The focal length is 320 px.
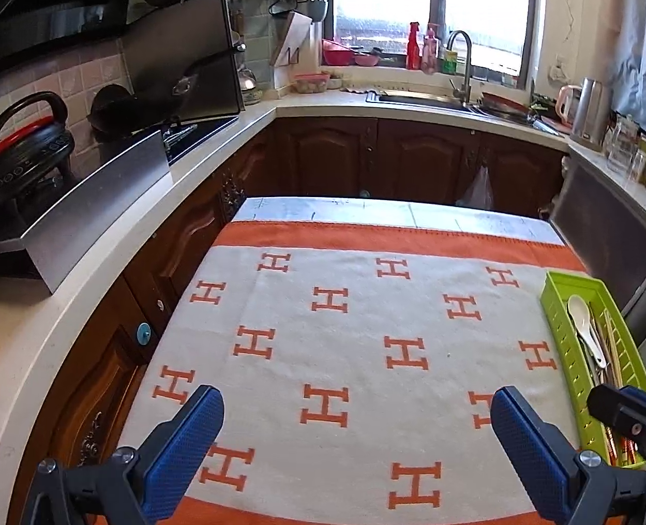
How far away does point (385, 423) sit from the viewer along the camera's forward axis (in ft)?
0.914

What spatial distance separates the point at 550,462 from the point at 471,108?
1.452 metres

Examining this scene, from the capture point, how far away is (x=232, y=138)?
73.0cm

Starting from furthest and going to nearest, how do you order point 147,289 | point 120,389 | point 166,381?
1. point 147,289
2. point 120,389
3. point 166,381

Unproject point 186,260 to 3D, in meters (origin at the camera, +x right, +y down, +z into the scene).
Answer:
(-0.280, -0.010, 0.614)

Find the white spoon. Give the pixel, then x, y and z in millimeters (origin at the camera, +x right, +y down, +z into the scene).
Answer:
(583,320), at (369, 72, 336)

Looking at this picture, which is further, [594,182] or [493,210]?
[493,210]

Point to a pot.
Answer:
(8, 154)

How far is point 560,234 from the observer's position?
37.47 inches

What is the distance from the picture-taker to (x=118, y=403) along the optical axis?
38.6 centimetres

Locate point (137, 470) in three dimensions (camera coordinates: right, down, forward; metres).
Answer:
(-0.050, 0.051, 0.059)

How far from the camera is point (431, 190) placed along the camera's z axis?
45.09 inches

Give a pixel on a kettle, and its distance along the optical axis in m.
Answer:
(588, 108), 0.814 m

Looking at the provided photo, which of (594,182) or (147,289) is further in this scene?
(594,182)

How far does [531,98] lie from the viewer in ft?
4.093

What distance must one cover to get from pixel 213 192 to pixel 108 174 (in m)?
0.307

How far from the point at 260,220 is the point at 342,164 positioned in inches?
25.17

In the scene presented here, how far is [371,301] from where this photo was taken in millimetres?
413

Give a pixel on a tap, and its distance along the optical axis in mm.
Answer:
[467, 67], 1175 mm

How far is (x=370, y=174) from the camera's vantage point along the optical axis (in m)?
1.145

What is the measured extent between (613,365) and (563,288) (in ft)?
0.496
